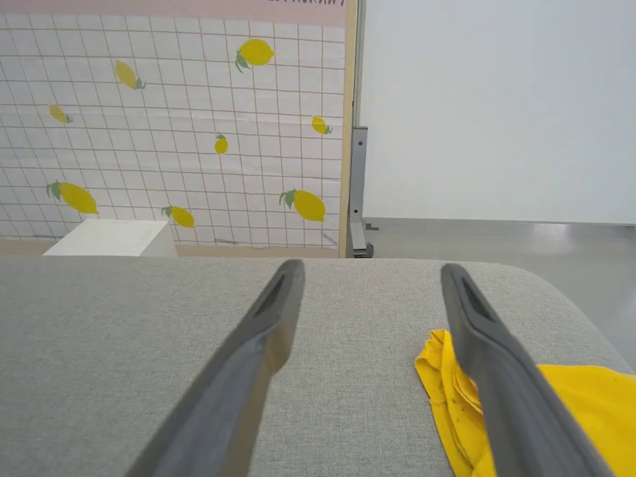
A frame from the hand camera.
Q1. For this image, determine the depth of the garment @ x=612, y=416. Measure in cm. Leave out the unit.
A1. 23.4

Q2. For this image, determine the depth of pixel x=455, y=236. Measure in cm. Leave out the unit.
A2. 117.7

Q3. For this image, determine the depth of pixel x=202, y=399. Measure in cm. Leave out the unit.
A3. 6.5

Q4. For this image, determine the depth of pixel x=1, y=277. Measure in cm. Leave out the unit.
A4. 41.0

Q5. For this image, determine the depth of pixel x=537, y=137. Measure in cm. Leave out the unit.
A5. 96.0

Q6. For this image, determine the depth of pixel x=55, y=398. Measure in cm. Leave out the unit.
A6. 27.4

